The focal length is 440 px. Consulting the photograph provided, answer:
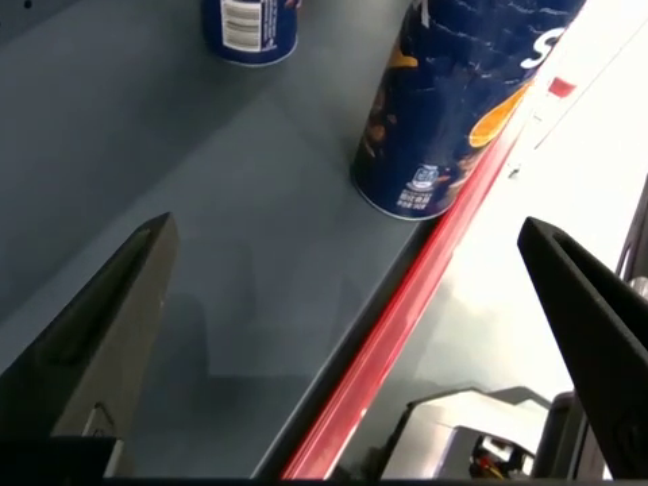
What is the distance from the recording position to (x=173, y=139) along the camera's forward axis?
267 millimetres

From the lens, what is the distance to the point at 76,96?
0.904 ft

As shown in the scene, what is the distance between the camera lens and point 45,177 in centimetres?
24.3

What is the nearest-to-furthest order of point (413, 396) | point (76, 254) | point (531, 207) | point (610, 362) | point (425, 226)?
point (610, 362)
point (76, 254)
point (425, 226)
point (413, 396)
point (531, 207)

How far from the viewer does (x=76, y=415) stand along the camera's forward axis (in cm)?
7.0

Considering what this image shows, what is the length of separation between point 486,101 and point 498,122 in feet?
0.064

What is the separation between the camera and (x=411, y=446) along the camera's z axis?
0.917m

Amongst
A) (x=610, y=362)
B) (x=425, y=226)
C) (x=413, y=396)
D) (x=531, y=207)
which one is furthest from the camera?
(x=531, y=207)

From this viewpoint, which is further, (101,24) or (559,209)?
(559,209)

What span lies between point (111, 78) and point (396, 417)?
90.3cm

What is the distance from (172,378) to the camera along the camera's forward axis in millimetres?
199

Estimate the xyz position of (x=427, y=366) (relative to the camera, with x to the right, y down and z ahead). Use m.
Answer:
(0.248, 0.298, 1.056)

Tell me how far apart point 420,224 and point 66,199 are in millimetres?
201

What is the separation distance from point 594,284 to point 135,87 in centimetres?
28.2

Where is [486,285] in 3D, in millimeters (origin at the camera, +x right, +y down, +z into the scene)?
(457, 121, 1245)

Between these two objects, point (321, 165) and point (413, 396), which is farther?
point (413, 396)

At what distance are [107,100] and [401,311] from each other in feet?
0.729

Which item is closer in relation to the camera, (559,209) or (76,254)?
(76,254)

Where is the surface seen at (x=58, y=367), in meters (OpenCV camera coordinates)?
(-0.045, 0.021, 0.074)

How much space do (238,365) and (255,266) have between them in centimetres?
5.2

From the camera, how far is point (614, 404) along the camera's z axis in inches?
3.42

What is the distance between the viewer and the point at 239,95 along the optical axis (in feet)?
0.956

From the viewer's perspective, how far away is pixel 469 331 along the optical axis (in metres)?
1.129
